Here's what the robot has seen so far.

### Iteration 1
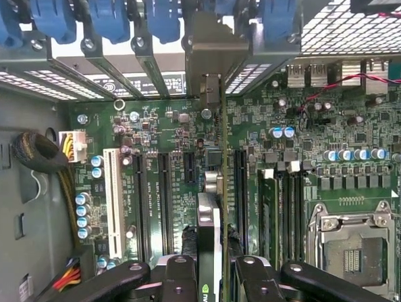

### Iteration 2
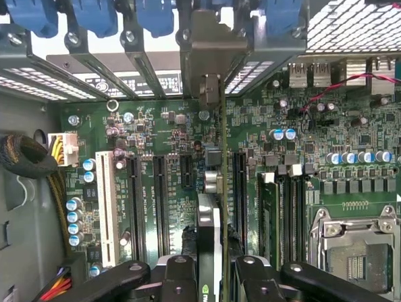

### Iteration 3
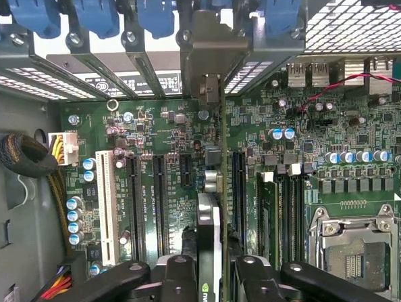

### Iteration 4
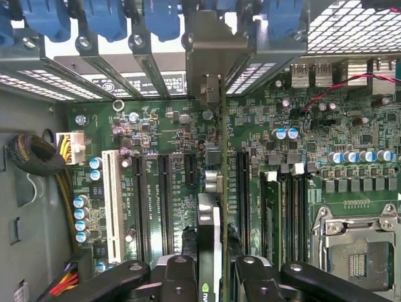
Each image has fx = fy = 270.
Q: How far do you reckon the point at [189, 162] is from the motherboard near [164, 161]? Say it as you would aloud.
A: two centimetres
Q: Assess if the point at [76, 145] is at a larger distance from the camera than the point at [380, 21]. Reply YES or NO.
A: YES
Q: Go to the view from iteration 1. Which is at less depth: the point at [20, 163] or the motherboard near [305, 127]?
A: the point at [20, 163]
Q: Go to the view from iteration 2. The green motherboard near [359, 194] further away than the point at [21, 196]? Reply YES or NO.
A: YES
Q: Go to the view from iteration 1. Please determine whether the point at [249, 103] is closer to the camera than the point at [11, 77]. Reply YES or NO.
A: NO
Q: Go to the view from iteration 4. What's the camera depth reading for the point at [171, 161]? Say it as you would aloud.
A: twenty-one centimetres
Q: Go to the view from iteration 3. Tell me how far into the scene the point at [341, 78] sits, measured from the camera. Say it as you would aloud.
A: nineteen centimetres
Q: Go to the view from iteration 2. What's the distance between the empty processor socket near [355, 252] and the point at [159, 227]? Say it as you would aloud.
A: sixteen centimetres
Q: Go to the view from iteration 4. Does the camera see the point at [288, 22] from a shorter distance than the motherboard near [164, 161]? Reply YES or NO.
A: YES
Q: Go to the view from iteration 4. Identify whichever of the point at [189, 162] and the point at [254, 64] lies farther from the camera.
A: the point at [189, 162]
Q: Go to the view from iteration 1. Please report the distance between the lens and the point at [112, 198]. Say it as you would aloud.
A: twenty-one centimetres
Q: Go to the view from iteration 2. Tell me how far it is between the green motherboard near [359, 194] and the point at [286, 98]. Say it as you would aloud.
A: ten centimetres
